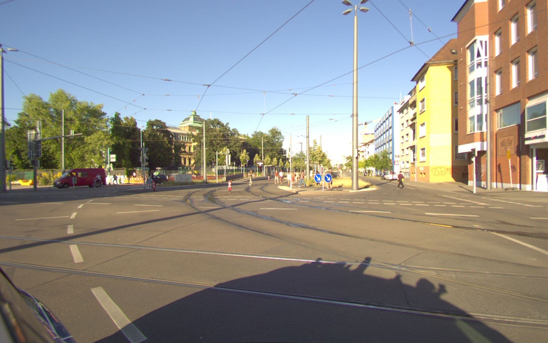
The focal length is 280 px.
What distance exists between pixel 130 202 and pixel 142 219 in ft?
21.1

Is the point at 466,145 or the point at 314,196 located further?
the point at 466,145

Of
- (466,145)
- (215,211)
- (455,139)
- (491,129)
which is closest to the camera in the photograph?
(215,211)

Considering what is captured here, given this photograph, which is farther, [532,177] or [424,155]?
[424,155]

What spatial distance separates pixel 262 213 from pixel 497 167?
2379cm

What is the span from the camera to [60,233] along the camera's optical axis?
292 inches

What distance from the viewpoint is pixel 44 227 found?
8.38 meters

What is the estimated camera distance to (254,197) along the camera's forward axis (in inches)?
681

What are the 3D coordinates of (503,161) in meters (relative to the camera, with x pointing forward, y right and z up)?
(23.26, 19.07, 0.73)

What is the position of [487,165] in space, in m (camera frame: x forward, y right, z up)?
(22.87, 17.50, 0.43)

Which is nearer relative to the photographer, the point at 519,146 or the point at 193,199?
the point at 193,199

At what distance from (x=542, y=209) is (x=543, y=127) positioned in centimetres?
1089

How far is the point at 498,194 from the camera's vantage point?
1881 cm

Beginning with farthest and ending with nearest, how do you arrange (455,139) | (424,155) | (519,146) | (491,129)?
(424,155) → (455,139) → (491,129) → (519,146)

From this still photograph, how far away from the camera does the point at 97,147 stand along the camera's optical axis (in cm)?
6513

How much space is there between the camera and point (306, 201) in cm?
1441

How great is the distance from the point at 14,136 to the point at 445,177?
90271 mm

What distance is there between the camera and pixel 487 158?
25620 mm

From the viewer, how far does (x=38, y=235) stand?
7.26 metres

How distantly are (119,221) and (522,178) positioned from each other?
26.1 meters

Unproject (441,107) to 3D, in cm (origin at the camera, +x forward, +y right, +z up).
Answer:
(3629, 2196, 780)

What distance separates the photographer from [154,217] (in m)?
9.77

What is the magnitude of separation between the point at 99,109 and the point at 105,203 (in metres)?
70.9
